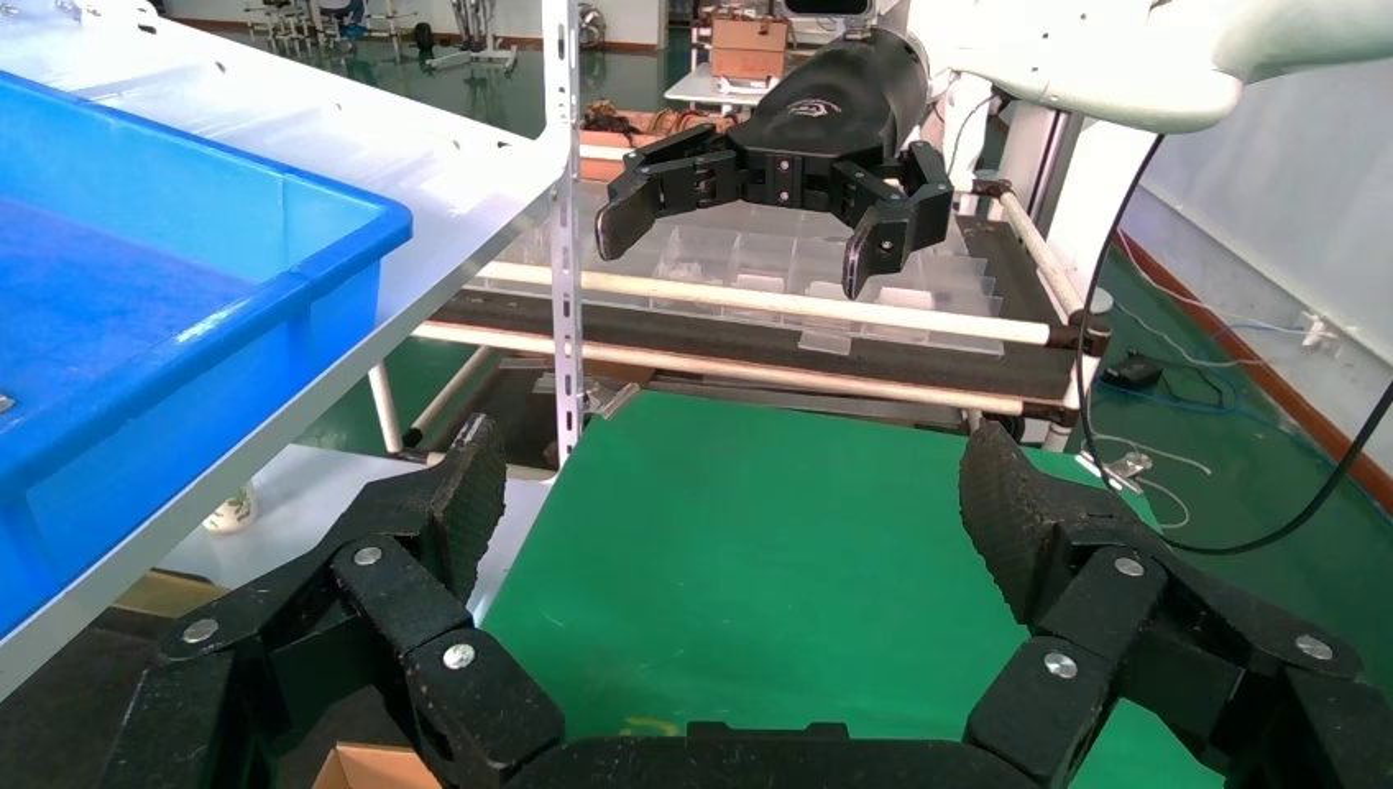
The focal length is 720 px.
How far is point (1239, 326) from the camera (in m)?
2.494
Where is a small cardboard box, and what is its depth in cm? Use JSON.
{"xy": [746, 40], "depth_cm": 325.1}
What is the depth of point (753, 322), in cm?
102.7
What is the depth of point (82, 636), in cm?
63.2
